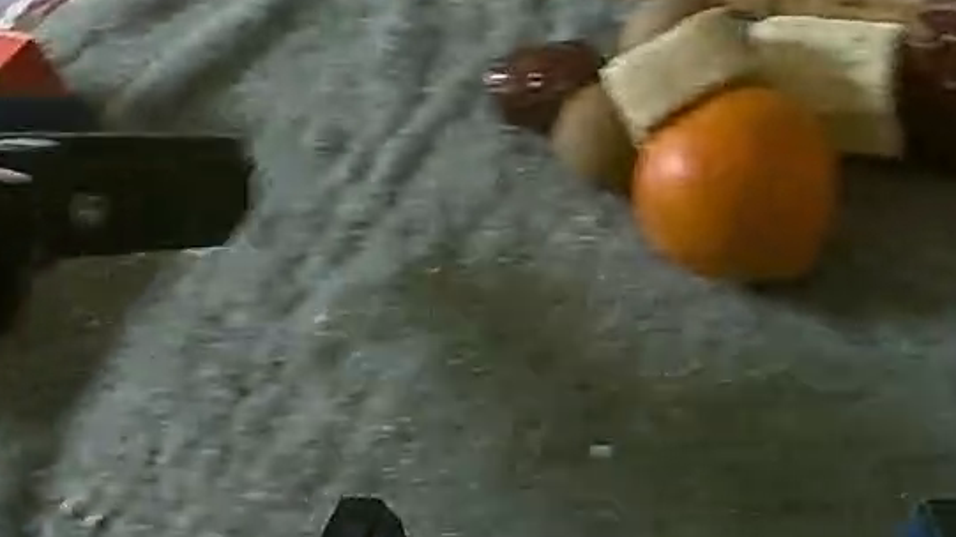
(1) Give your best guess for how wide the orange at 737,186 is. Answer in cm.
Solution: 3.5 cm
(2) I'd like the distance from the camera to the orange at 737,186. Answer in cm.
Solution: 17.8 cm
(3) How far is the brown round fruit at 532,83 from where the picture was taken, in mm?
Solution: 224 mm
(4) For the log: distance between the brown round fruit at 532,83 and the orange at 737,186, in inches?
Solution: 2.5 in
